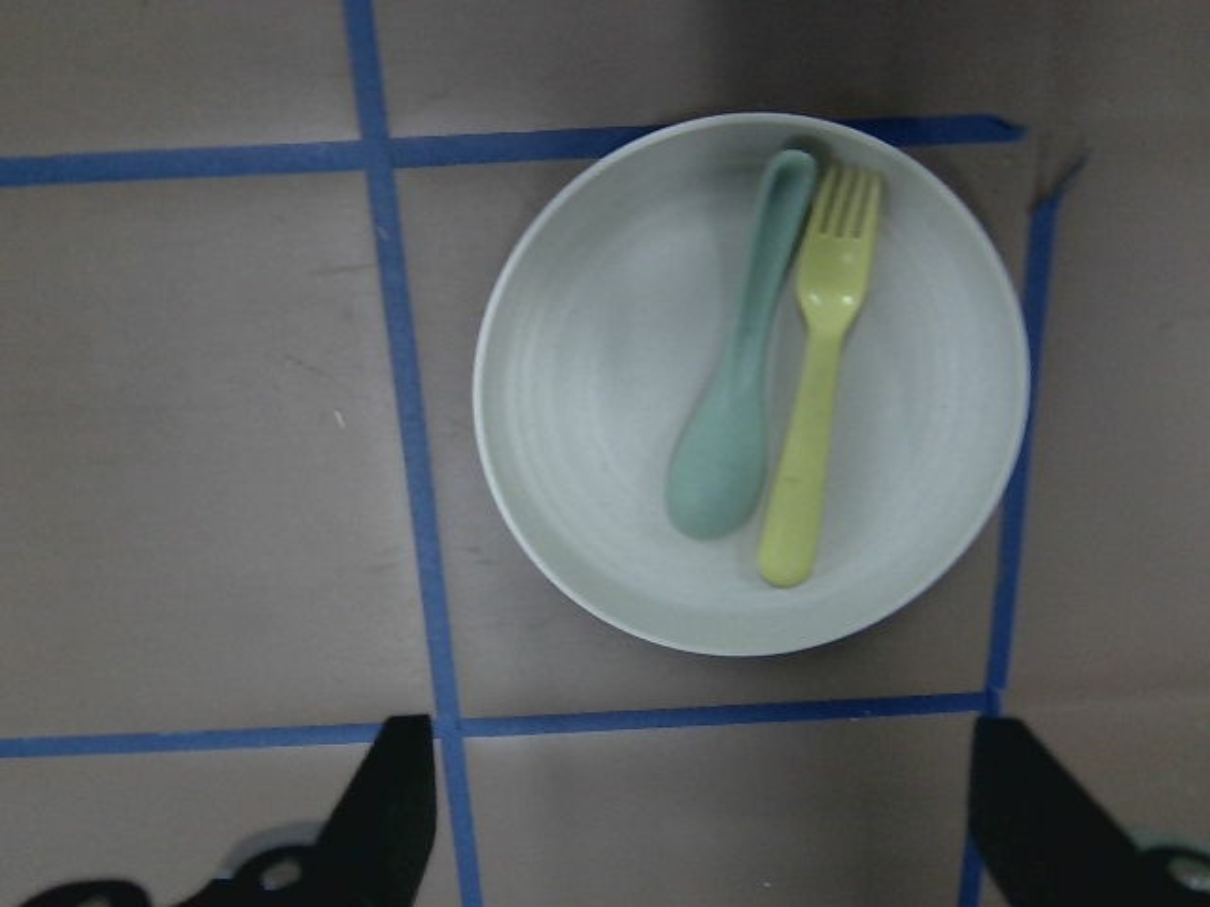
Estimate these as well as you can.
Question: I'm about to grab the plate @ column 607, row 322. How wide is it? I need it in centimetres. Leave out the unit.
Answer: 20

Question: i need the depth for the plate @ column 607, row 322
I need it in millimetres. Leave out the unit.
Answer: 337

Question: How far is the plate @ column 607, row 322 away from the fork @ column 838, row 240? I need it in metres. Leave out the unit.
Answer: 0.09

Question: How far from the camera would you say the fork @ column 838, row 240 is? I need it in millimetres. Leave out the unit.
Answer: 312

